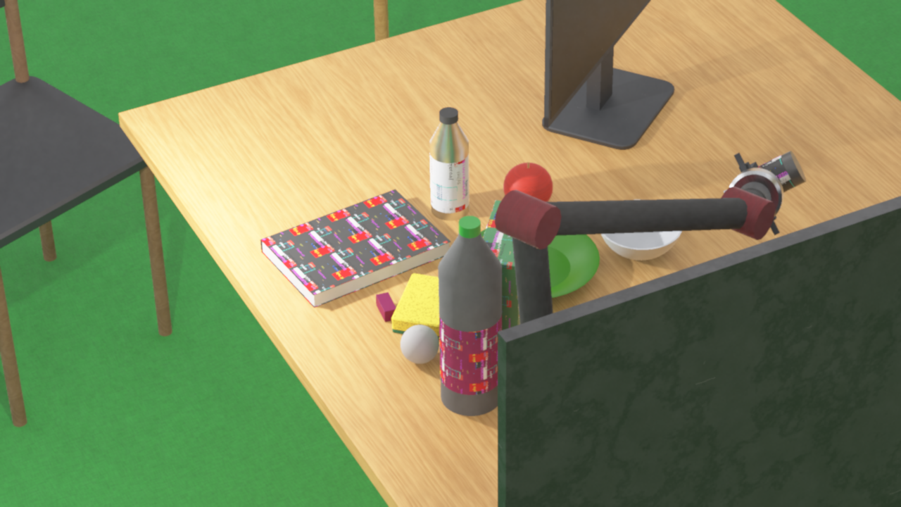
Q: Depth estimate for the monitor at <607, 89>, please.
A: The distance from the camera to the monitor at <607, 89> is 3.74 m.
Q: Straight-line distance, the bottle at <469, 322> to the monitor at <607, 89>?
A: The bottle at <469, 322> and the monitor at <607, 89> sit about 0.84 m from each other.
Q: Quick one: depth of the bottle at <469, 322>?
A: The z-distance from the camera to the bottle at <469, 322> is 3.03 m.
Q: what is distance of the book at <355, 247> to the camera
A: As far as I can tell, the book at <355, 247> is 3.41 m from the camera.
